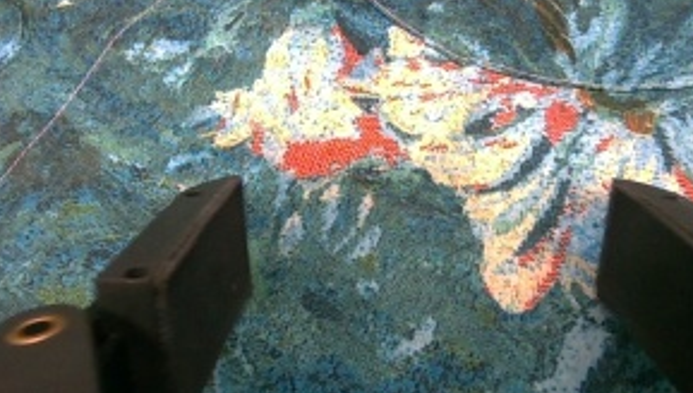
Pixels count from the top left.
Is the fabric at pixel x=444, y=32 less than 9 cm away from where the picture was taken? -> No
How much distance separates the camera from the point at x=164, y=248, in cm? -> 7.0 cm
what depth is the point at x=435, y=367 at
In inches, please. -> 3.8 in
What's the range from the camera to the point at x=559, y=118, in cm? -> 11.6 cm
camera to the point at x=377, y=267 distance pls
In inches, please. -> 4.2 in
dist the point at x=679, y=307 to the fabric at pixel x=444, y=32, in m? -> 0.089 m
